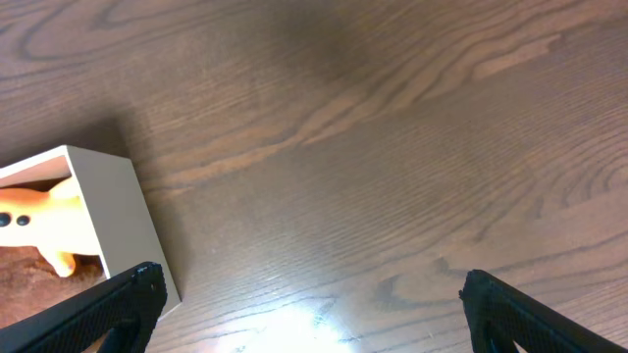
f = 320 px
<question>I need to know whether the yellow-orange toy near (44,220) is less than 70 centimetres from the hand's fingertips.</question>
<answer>yes</answer>
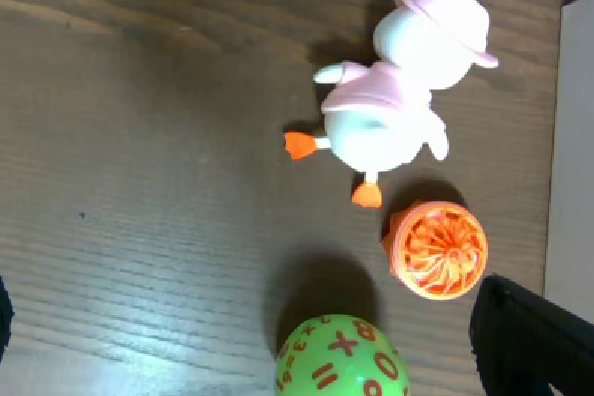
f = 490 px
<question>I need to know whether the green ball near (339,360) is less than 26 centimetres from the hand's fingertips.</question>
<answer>yes</answer>
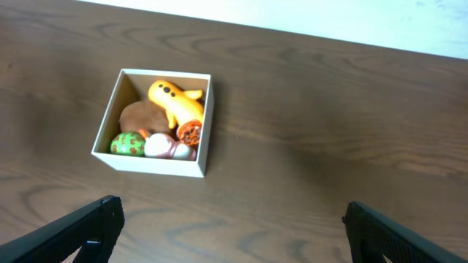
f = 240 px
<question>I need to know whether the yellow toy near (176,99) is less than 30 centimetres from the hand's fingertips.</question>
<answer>no</answer>
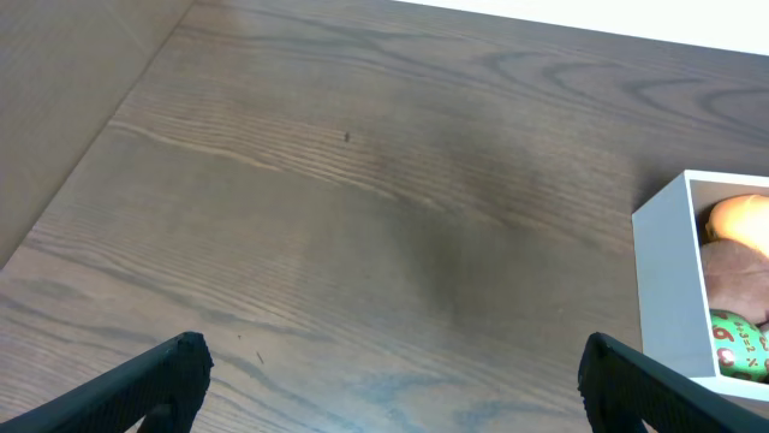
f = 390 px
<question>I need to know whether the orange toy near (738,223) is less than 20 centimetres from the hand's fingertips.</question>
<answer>no</answer>
